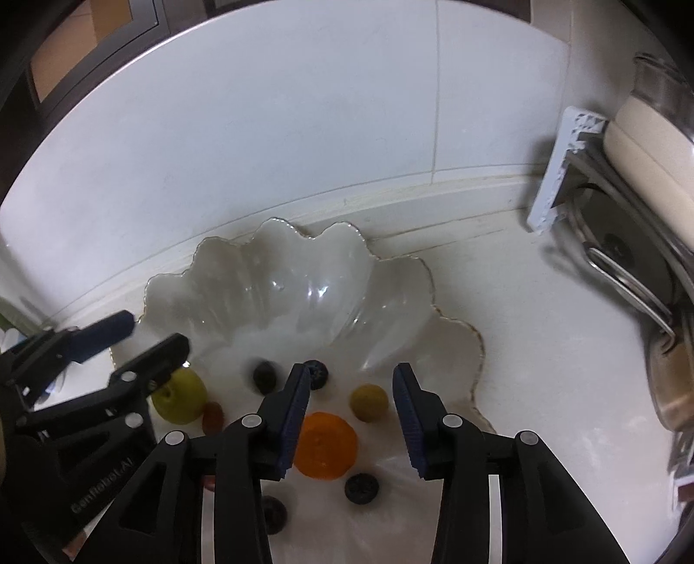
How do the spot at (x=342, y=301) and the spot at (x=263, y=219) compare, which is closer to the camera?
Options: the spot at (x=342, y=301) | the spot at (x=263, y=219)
the spot at (x=342, y=301)

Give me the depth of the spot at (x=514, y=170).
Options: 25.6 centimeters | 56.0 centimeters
25.6 centimeters

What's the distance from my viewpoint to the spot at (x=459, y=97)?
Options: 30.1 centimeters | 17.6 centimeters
17.6 centimeters

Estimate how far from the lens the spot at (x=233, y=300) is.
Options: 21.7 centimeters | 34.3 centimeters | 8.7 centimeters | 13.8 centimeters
21.7 centimeters

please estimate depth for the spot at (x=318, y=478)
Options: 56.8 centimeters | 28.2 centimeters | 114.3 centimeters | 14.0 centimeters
14.0 centimeters

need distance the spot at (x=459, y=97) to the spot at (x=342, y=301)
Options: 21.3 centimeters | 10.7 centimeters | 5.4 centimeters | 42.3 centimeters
21.3 centimeters

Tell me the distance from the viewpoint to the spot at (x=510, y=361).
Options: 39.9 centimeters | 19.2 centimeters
19.2 centimeters

